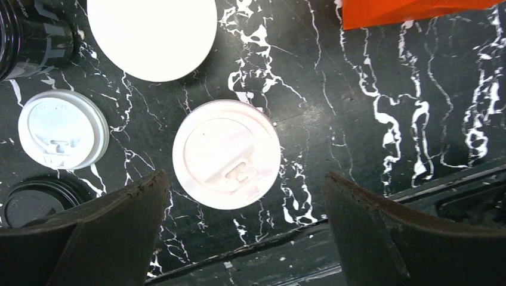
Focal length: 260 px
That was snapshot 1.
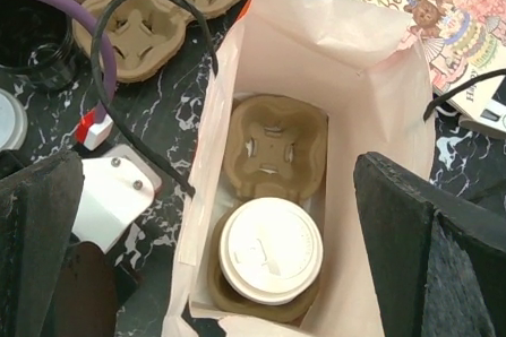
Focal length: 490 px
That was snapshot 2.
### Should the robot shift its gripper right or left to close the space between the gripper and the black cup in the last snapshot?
Left.

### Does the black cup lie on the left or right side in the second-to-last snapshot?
Left.

